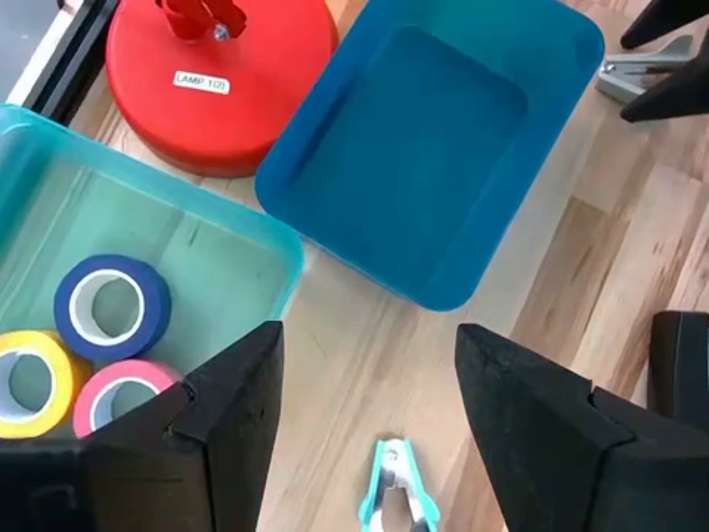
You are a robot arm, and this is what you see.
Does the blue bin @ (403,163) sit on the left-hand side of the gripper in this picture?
No
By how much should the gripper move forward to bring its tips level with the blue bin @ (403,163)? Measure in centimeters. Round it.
23 centimeters
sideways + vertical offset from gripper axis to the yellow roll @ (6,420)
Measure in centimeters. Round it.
19 centimeters to the left / 11 centimeters down
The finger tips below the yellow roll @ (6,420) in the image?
No
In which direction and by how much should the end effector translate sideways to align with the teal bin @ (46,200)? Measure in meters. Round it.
0.19 meters to the left
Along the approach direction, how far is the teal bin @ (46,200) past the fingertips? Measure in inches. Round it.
8 inches
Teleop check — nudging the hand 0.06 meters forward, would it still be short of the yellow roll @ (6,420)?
Yes
